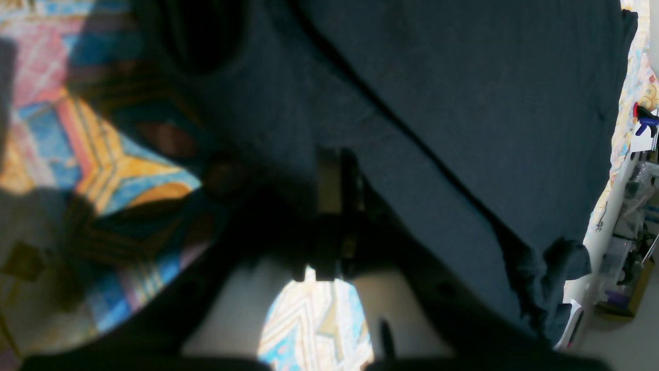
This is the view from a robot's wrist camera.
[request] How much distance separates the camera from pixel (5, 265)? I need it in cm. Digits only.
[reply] 6.9
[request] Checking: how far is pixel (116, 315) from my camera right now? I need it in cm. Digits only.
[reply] 8.8
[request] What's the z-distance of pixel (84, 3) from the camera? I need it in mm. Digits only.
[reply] 69
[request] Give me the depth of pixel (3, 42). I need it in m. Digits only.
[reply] 0.061
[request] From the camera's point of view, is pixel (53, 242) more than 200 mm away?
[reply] no
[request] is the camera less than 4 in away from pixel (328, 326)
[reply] no
